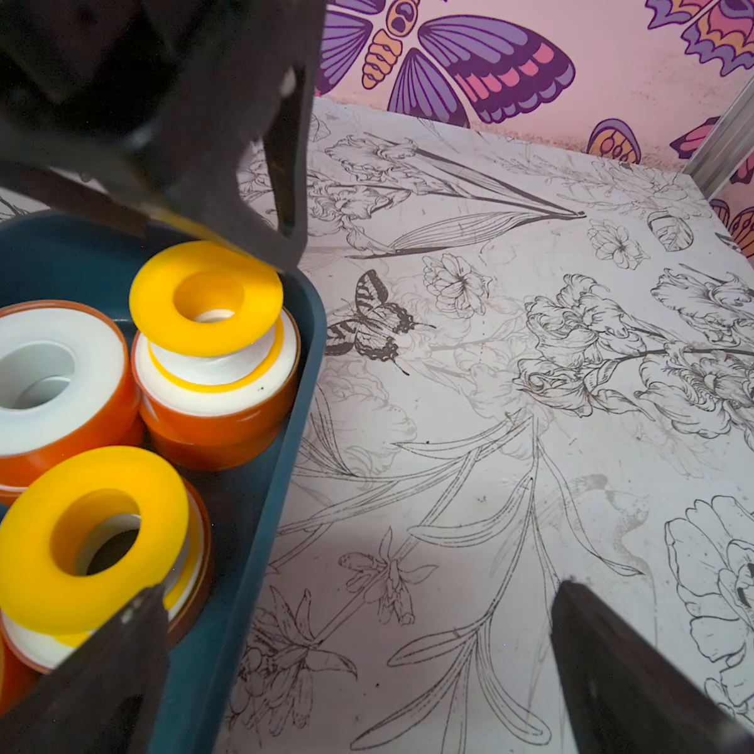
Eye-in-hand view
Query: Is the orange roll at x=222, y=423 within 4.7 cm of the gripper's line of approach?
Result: No
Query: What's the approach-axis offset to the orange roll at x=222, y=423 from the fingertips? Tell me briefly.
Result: To be level with the orange roll at x=222, y=423, the gripper must still advance 0.086 m.
